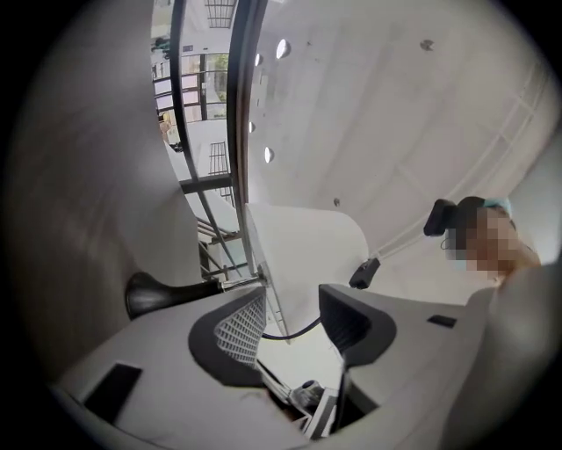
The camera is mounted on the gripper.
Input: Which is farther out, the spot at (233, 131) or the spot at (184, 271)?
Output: spot at (233, 131)
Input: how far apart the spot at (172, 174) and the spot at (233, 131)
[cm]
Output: 25.8
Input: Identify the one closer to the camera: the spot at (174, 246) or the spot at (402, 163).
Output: spot at (174, 246)
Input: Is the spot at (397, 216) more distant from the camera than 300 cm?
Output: no
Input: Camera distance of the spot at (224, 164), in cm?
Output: 472.5
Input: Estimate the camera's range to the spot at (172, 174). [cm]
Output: 33.3
